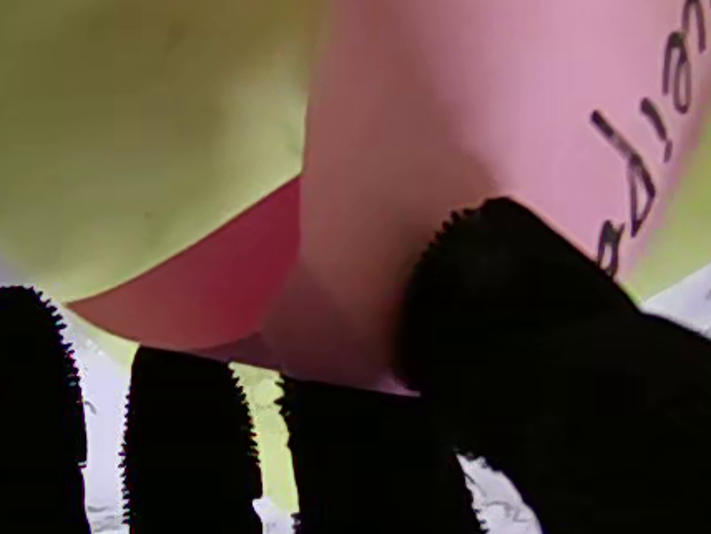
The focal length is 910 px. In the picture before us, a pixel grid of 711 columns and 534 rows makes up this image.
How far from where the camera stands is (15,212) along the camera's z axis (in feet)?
0.501

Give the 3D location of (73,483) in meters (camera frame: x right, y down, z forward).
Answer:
(-0.033, 0.026, 0.104)

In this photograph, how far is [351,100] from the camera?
8.9 centimetres

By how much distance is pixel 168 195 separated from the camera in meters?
0.170

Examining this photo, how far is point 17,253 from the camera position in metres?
0.159

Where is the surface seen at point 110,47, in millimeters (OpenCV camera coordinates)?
(-39, -35, 143)

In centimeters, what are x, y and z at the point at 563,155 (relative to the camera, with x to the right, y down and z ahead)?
(2.5, -1.3, 11.4)

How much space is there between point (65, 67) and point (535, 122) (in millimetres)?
75

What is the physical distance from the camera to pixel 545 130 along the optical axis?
11.1cm

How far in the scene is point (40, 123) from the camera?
0.144 metres

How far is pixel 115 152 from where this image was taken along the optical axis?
6.15 inches

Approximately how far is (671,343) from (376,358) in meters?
0.033

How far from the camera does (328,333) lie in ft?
0.309

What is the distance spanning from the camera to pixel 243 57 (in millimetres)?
159
